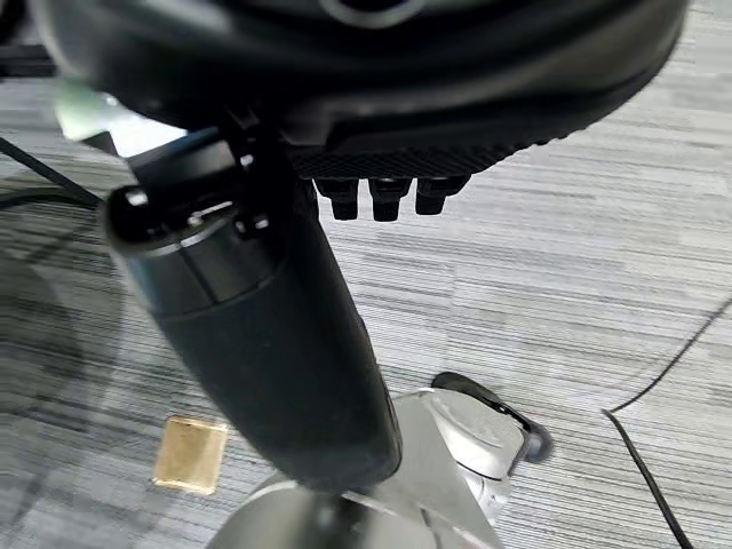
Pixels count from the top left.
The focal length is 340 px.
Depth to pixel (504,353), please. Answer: approximately 62 cm
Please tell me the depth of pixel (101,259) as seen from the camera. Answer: approximately 76 cm
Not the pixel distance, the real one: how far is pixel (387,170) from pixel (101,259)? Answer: approximately 91 cm
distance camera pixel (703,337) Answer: approximately 58 cm
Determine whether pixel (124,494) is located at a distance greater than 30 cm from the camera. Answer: yes
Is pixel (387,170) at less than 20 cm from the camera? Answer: yes
